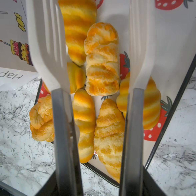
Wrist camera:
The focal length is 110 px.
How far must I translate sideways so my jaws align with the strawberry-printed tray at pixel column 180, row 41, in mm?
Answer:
right by 129 mm
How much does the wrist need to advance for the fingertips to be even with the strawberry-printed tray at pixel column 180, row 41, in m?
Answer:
0.133 m
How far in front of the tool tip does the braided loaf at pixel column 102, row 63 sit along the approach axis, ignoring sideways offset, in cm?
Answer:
12.2 cm
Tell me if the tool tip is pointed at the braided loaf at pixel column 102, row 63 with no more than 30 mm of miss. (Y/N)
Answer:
N
